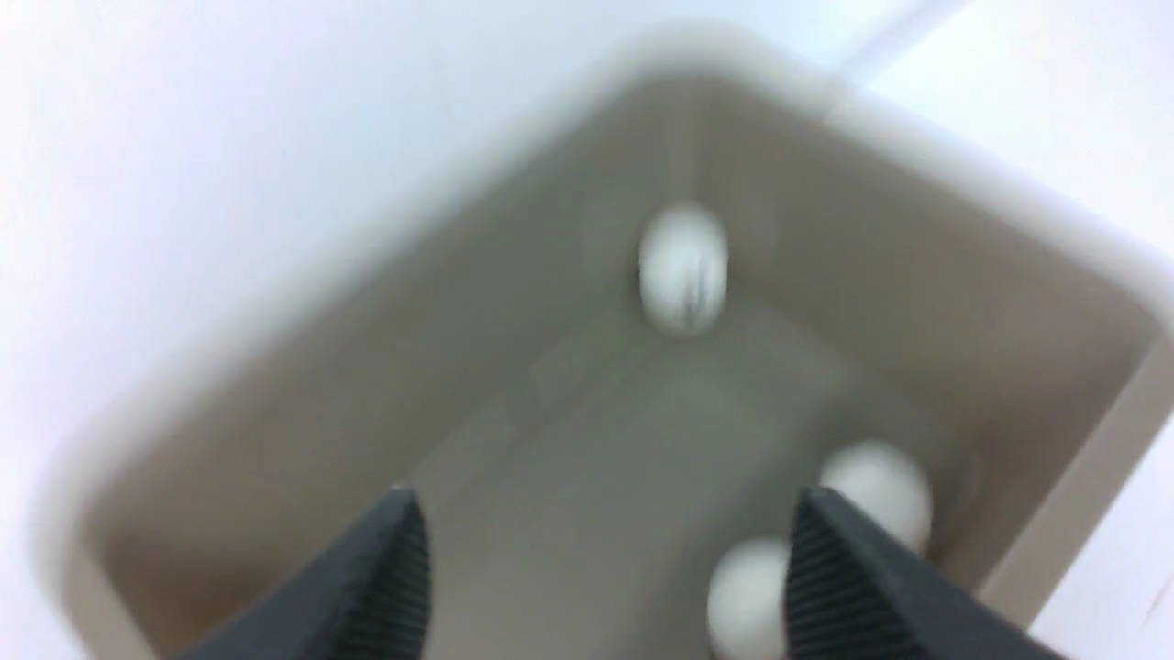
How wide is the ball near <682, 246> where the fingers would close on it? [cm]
3.8
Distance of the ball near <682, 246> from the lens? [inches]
13.8
